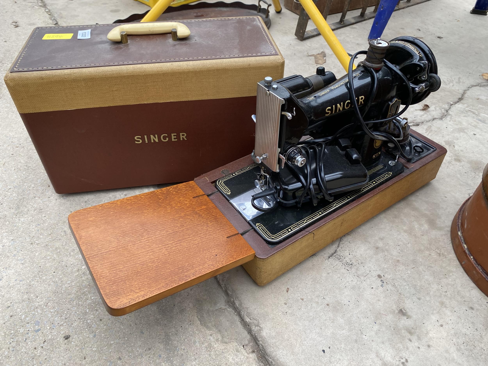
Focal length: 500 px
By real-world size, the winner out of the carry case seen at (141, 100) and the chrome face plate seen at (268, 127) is the carry case.
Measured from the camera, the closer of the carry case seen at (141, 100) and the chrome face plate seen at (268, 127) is the chrome face plate.
